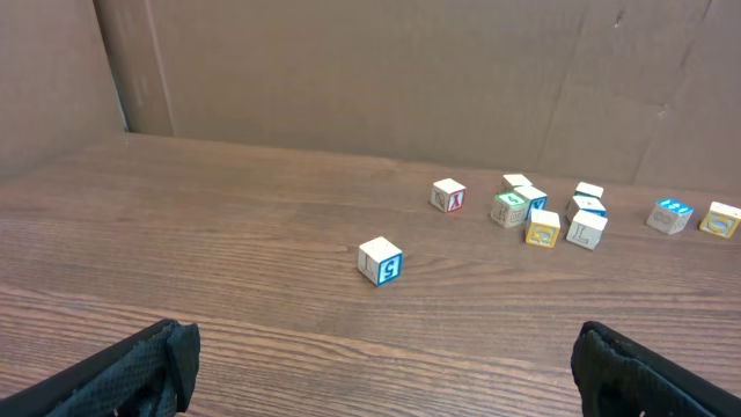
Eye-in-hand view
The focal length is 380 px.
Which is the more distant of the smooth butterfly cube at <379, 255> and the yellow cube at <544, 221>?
yellow cube
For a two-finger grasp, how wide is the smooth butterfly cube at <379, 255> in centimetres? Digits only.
4.7
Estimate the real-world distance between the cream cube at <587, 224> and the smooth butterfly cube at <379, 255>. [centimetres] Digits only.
24.6
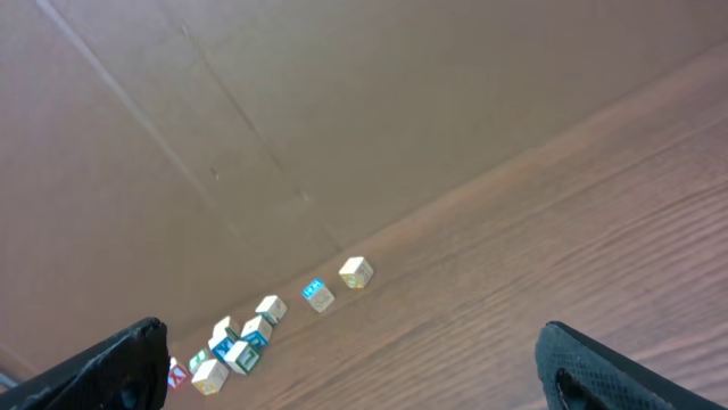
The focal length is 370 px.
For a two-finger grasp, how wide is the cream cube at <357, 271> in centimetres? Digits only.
4.1
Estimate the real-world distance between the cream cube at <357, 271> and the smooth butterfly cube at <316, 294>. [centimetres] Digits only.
6.6
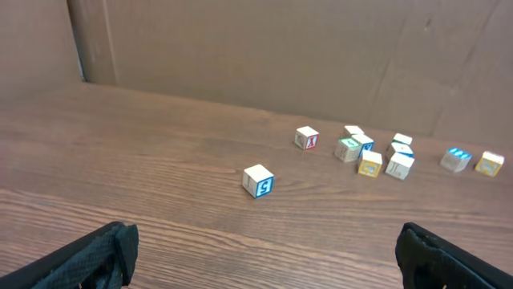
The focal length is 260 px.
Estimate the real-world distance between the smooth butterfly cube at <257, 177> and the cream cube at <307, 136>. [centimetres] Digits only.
16.0
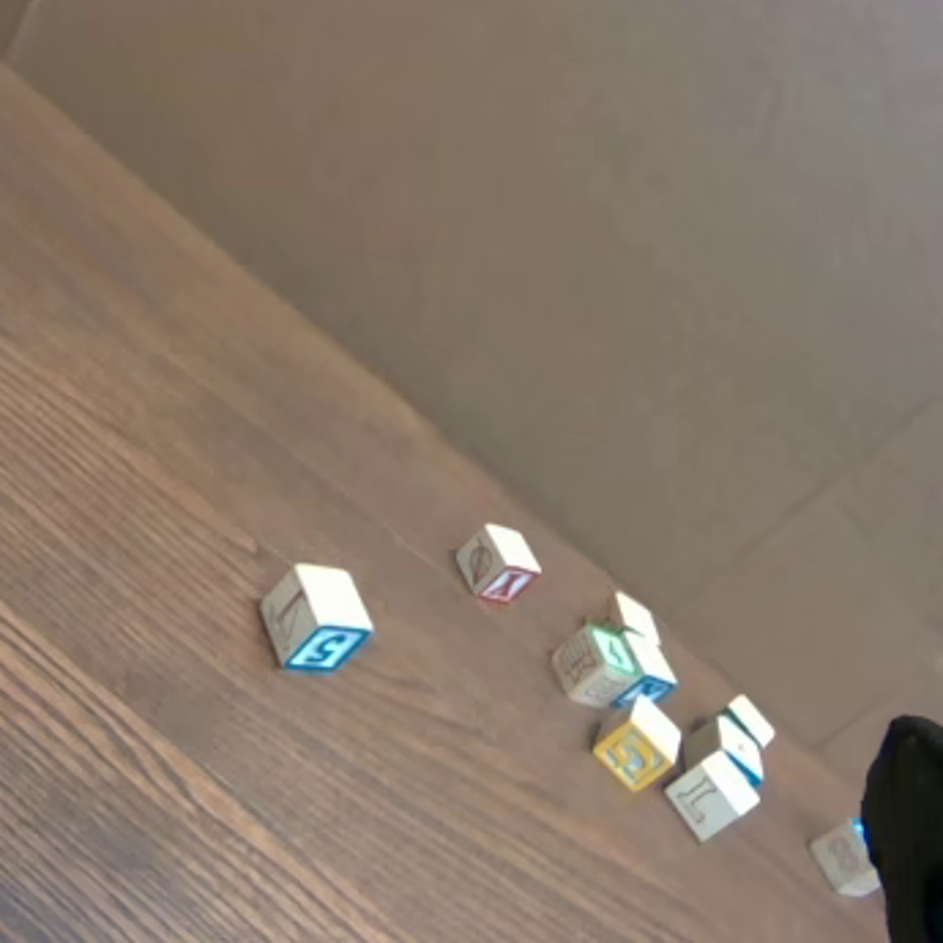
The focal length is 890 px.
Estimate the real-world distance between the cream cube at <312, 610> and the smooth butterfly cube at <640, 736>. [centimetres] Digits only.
20.1
